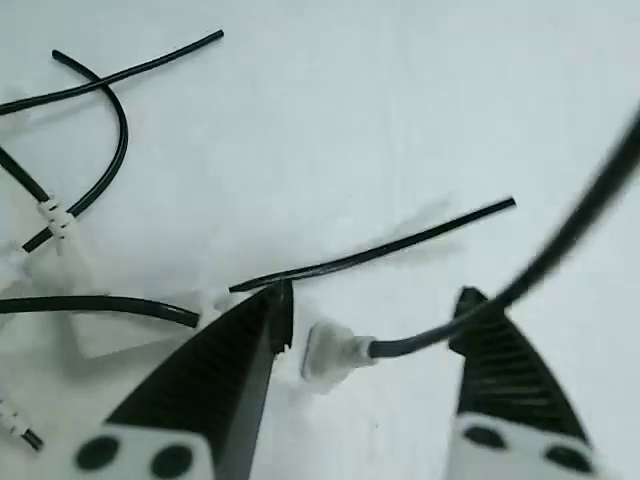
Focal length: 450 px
Checking the white plug at (325, 354) against the surface at (492, 106), the one with less depth is the white plug at (325, 354).
The direct distance between the surface at (591, 72) and the surface at (404, 429) works out to 8.3 inches.
For the surface at (337, 104) versus the surface at (404, 429), closer to the camera is the surface at (404, 429).
